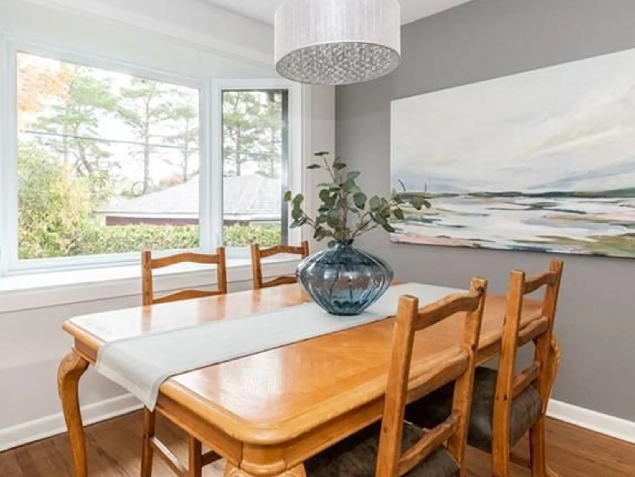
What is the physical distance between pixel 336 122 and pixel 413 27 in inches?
35.9

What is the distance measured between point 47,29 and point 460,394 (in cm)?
280

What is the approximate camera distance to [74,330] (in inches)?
54.9

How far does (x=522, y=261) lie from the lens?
2.72m

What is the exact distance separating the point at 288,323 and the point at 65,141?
2.08m

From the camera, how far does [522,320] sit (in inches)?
65.0

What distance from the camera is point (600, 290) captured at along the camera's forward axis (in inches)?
97.8

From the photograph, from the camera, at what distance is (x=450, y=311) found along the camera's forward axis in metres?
1.08

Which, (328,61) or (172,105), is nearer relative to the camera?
(328,61)

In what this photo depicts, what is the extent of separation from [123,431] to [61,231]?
1306 millimetres

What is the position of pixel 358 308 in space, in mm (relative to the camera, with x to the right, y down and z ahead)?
(142, 259, 1710)

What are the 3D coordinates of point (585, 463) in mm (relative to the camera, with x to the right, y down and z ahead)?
(1199, 1016, 2181)

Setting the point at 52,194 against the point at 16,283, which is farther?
the point at 52,194

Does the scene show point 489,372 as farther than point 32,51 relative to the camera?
No

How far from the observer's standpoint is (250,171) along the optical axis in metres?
3.43

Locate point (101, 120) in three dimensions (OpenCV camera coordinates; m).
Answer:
(-1.49, -0.81, 2.84)

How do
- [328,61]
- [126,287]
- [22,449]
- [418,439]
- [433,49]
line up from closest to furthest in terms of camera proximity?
[418,439] < [328,61] < [22,449] < [126,287] < [433,49]

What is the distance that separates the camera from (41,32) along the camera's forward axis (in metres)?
2.43

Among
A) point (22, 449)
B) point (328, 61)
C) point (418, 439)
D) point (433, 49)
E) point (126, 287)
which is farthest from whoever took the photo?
point (433, 49)

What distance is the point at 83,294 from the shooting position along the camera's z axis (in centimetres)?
226

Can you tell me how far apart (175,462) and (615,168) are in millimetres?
2447

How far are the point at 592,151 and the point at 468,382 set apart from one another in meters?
1.79

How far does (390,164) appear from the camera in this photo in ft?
10.7
